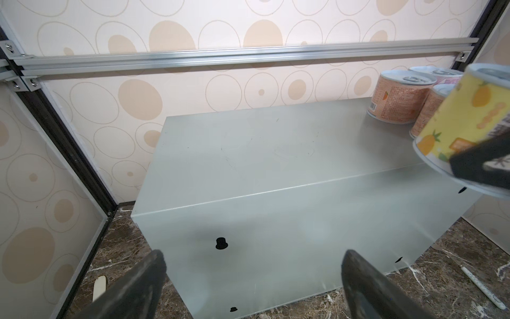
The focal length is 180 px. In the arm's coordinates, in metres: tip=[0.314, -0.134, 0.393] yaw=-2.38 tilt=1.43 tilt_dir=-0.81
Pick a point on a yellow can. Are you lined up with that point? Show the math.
Yellow can: pixel (463, 116)
Going straight down, the gripper lands at: (251, 293)
Error right in the picture ≈ 0.153 m
Error up in the picture ≈ 0.070 m
Picture right, in the arm's axes = (cos(yaw), sin(yaw)) = (cos(-2.38), sin(-2.38)) = (-0.724, -0.690)
Picture up, in the arm's axes = (-sin(yaw), cos(yaw)) = (0.690, -0.724)
Move = error right × picture right + error up × picture up = 0.153 × (-0.724, -0.690) + 0.070 × (0.690, -0.724) = (-0.062, -0.156) m
Goal = tip + move = (0.314, -0.134) + (-0.062, -0.156) = (0.252, -0.290) m
Distance to move = √((-0.062)² + (-0.156)²) = 0.168 m
Lined up (within 0.02 m)? 0.168 ≥ 0.02, so no
